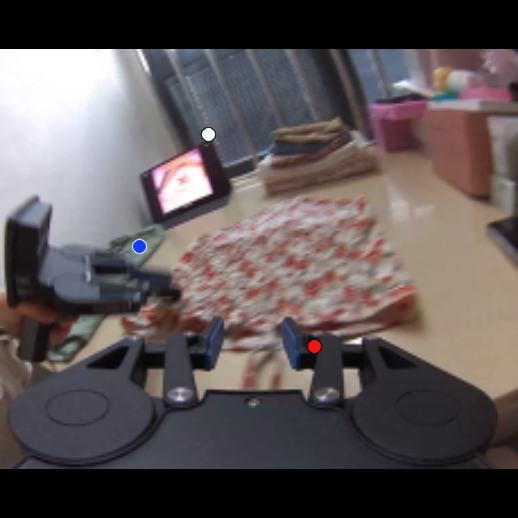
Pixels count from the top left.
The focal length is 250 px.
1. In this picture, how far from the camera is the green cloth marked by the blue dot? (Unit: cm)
61.0 centimetres
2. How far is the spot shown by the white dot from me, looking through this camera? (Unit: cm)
89.1 centimetres
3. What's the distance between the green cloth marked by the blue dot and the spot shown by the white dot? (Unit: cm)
55.0 centimetres
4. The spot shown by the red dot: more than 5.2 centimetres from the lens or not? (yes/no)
yes
